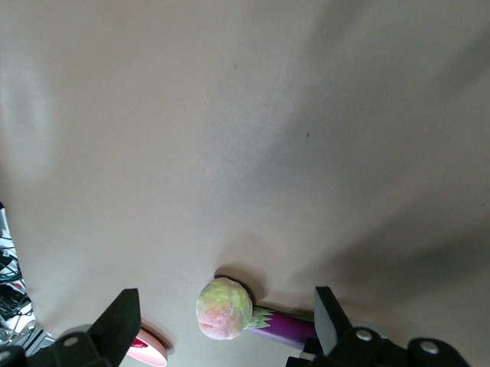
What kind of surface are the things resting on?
They are on a plain, pale greyish-beige surface.
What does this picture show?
A round pink and yellow-green object, a purple eggplant and part of a pink item lie near the black fingers of a gripper.
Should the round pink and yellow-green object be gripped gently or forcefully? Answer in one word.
Gently
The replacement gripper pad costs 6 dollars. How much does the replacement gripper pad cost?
The replacement gripper pad costs 6 dollars.
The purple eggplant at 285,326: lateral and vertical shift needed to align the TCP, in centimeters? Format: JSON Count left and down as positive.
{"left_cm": -6.5, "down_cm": 16.0}
